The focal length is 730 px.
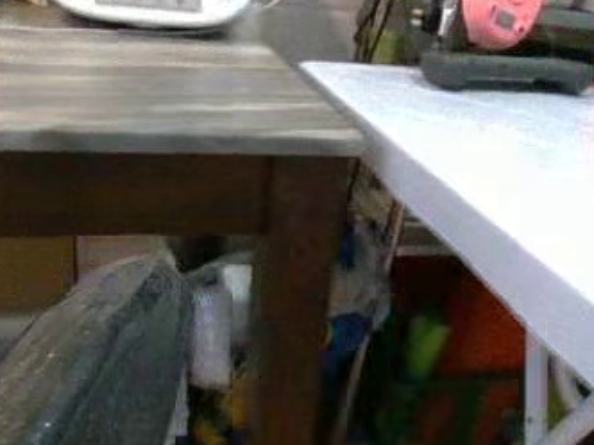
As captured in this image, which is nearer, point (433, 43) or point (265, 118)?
point (265, 118)

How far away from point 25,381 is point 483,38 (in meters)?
0.875

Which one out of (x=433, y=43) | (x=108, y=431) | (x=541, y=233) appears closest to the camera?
(x=108, y=431)

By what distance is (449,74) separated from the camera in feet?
2.611

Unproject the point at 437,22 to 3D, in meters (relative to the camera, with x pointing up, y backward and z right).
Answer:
(0.256, -0.930, 0.180)

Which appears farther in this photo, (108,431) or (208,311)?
(208,311)

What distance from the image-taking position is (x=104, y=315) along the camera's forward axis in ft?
0.260

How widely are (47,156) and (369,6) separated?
735 millimetres

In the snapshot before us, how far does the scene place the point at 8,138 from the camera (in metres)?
0.515

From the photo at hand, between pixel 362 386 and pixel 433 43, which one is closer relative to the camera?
pixel 433 43

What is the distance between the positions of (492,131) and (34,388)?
0.621 metres

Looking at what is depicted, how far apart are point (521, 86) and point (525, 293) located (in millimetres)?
527

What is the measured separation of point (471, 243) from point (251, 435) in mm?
369

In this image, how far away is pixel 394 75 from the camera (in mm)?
846

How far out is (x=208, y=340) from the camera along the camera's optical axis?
41.66 inches

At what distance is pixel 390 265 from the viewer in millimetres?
1039

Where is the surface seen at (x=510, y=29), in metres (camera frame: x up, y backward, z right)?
(0.235, -0.880, 0.261)

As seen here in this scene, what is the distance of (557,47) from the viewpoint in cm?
99.5

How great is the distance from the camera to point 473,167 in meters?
0.529

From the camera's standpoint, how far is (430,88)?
80.1 cm

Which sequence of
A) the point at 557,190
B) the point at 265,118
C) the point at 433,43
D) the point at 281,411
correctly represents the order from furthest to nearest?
the point at 433,43, the point at 281,411, the point at 265,118, the point at 557,190

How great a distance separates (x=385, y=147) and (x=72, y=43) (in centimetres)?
38.5

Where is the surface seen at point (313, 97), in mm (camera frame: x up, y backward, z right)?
(116, -683, 17)
